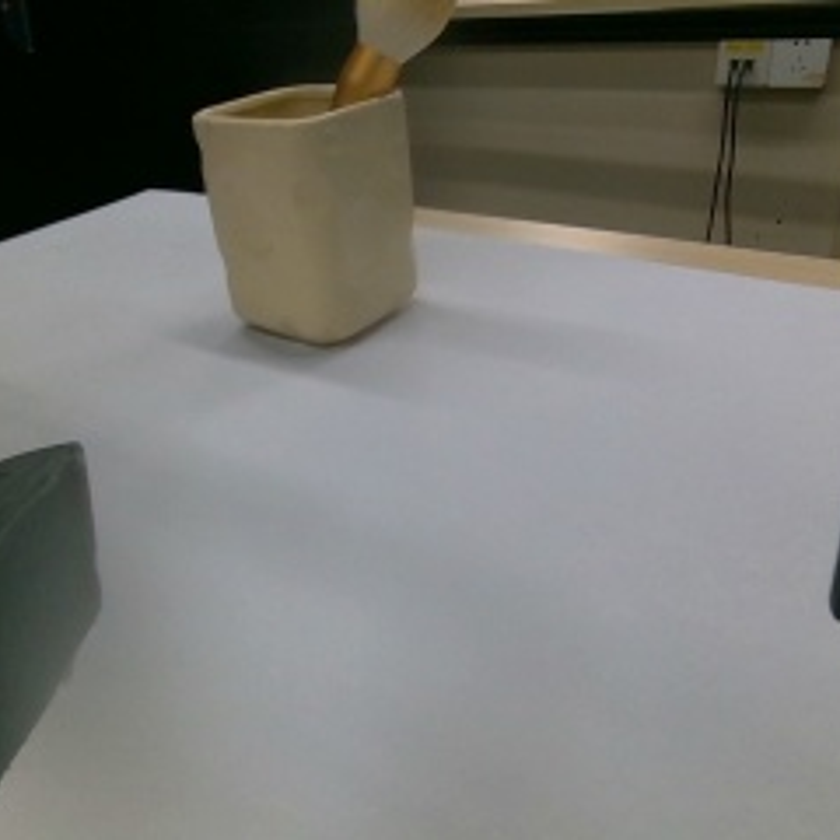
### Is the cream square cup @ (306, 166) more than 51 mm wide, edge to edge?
Yes.

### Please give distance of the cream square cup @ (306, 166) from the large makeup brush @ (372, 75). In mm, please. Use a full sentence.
Taking depth into account, the cream square cup @ (306, 166) and the large makeup brush @ (372, 75) are 59 mm apart.

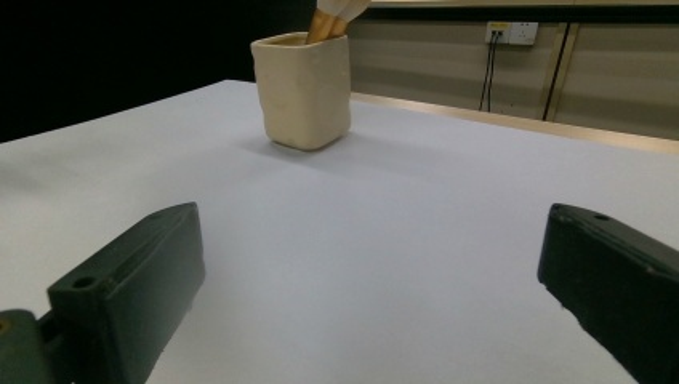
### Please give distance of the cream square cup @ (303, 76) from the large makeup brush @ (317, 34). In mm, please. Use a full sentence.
Taking depth into account, the cream square cup @ (303, 76) and the large makeup brush @ (317, 34) are 54 mm apart.

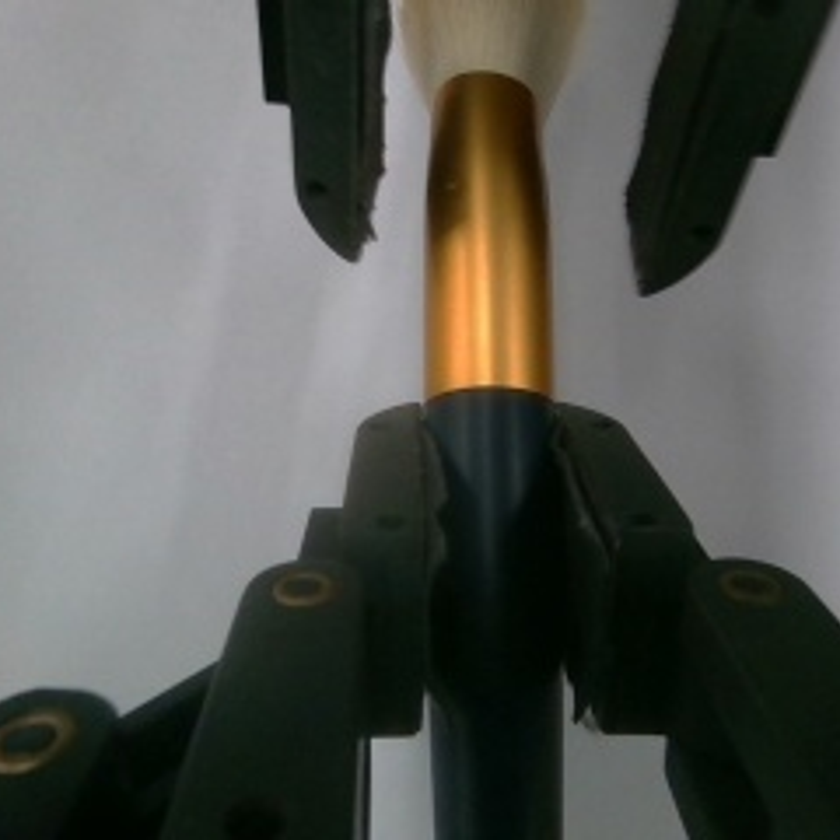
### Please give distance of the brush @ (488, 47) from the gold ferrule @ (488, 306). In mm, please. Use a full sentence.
Taking depth into account, the brush @ (488, 47) and the gold ferrule @ (488, 306) are 34 mm apart.

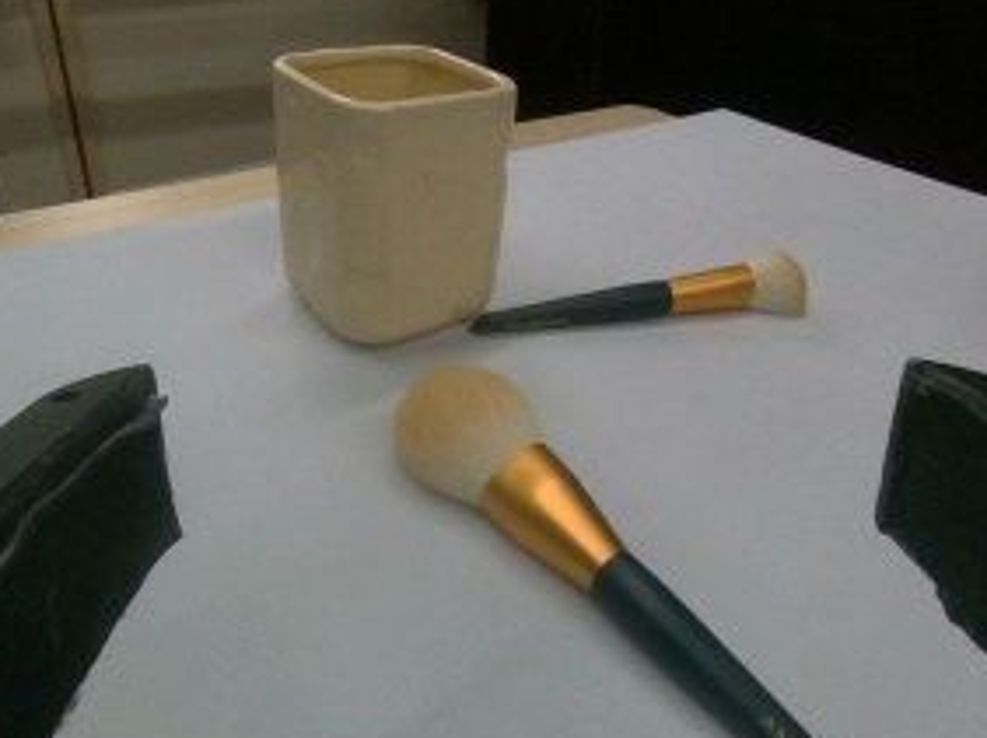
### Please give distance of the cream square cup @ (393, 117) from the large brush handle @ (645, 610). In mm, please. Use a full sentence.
Taking depth into account, the cream square cup @ (393, 117) and the large brush handle @ (645, 610) are 183 mm apart.

